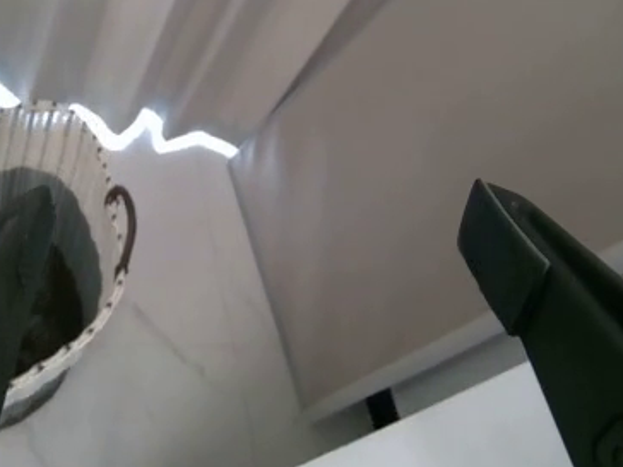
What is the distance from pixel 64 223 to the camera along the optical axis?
1.023 m

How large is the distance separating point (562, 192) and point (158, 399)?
91.7 cm

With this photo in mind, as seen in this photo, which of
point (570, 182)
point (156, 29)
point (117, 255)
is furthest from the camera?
point (156, 29)

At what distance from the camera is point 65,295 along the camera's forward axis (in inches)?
41.93

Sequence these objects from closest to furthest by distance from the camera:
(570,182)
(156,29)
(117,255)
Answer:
(117,255) → (570,182) → (156,29)

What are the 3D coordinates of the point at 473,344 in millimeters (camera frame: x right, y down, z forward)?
(311, 219, 1174)

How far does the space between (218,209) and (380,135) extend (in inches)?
20.17

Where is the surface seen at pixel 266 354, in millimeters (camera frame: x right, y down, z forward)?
(-124, 315, 1459)

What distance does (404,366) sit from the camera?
4.164 feet

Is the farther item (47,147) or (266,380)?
(266,380)

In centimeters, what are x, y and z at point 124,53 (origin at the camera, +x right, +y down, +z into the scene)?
(-46.3, -44.6, 130.3)

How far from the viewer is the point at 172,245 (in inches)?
56.78

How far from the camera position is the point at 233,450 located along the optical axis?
126.5cm

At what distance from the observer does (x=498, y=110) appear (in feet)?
3.884

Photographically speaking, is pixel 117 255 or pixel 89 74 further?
pixel 89 74

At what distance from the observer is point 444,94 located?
1.276 meters

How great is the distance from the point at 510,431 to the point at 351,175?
986 millimetres

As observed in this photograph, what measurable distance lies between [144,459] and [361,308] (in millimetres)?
592

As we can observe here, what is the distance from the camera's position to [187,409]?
4.087 feet

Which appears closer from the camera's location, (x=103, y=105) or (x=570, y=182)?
(x=570, y=182)

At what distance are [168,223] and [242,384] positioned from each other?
46.2 centimetres

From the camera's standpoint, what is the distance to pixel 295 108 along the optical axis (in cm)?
159.0

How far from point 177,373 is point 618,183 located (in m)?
0.955
